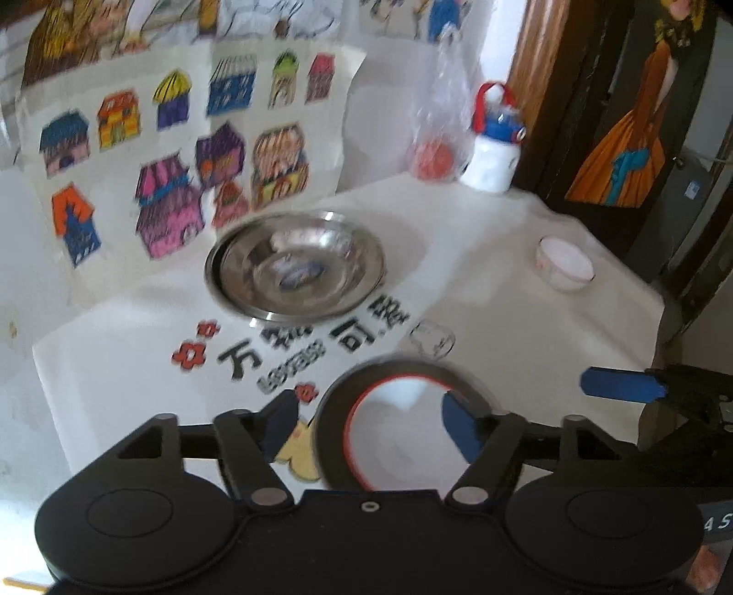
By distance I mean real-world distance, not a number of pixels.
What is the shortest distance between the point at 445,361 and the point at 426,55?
0.450m

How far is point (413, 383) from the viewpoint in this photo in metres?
0.216

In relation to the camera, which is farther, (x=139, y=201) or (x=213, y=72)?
(x=139, y=201)

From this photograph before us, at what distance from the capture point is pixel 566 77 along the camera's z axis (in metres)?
0.489

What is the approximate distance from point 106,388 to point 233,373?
0.119 m

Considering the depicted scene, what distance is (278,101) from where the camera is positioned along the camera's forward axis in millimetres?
309

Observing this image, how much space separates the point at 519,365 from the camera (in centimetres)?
30.5

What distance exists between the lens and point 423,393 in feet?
0.711

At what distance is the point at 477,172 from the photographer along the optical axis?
51.5 cm

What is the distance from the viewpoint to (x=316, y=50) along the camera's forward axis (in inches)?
11.42

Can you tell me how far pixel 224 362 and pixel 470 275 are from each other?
0.278 metres

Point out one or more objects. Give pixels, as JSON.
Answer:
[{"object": "red-rimmed bowl", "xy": [403, 440]}]

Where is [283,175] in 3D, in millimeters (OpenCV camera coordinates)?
(-104, -167, 378)

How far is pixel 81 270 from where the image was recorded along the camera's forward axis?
24.3cm

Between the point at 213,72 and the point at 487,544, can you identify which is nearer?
the point at 487,544

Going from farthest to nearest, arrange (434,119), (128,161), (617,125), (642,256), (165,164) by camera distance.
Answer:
(642,256), (617,125), (434,119), (165,164), (128,161)

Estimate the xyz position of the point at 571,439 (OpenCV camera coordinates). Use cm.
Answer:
(5.2, 3.2, 7.3)

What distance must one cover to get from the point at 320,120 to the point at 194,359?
31.0 centimetres
